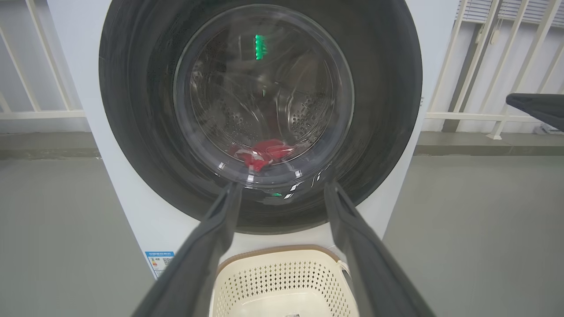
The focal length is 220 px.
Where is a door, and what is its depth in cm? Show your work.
Position in the image: (132, 110)
Opposite edges: (107, 117), (415, 117)
Size in pixels = 415 - 107 = 308 px
Physical size ≈ 48.5 cm
Depth = focal length * physical size / size in pixels = 220 * 48.5 / 308 = 34.6 cm
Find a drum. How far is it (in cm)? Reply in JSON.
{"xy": [267, 112], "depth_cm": 44.2}
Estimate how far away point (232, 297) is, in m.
0.530
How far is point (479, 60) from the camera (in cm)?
135.5
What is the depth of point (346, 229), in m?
0.076
